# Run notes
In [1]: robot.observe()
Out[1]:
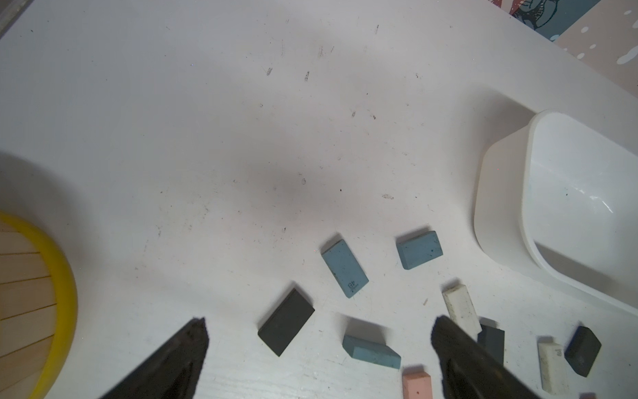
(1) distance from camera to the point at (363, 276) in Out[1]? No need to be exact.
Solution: About 217 millimetres from the camera.
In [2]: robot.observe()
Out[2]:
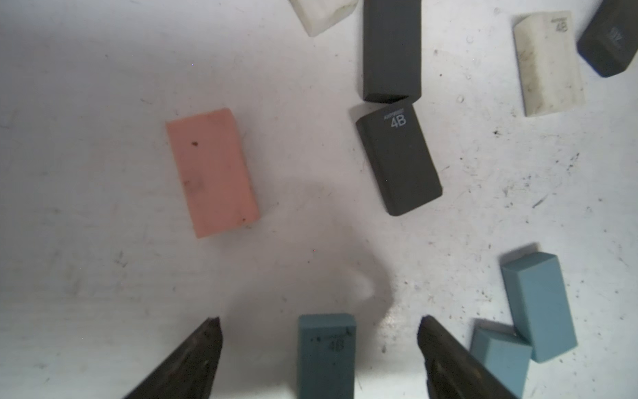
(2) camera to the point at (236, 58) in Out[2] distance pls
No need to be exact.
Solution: Maybe 98 millimetres.
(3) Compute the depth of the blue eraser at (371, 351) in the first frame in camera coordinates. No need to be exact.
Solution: Looks like 195 millimetres.
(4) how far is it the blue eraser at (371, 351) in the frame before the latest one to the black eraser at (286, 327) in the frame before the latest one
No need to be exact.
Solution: Roughly 74 millimetres in a straight line.
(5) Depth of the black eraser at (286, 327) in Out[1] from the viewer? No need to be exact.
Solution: It's roughly 194 millimetres from the lens.
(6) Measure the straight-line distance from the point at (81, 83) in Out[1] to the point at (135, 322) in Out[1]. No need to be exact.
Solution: Estimated: 193 millimetres.
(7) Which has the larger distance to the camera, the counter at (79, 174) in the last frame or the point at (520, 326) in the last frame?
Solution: Probably the point at (520, 326) in the last frame.
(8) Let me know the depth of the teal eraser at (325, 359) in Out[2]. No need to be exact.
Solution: 97 millimetres, roughly.
